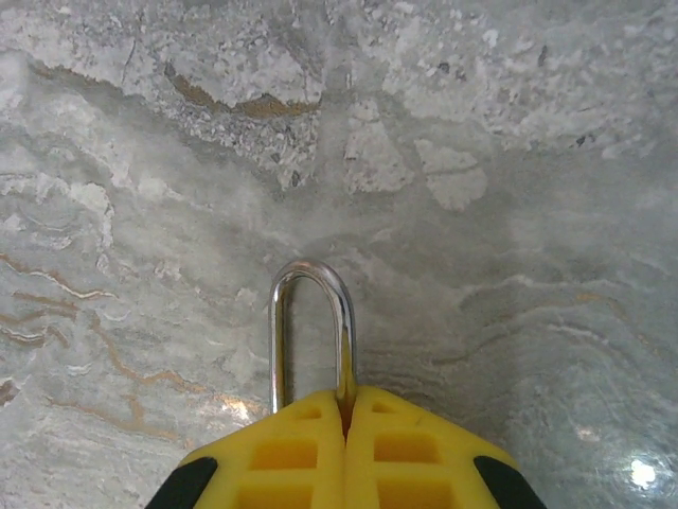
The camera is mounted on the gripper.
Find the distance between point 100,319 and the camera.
About 112 millimeters.
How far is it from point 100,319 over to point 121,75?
About 64 millimeters.
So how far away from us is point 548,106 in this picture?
About 80 millimeters.
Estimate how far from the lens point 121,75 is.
About 102 millimeters.
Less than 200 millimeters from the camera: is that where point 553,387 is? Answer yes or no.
Yes.
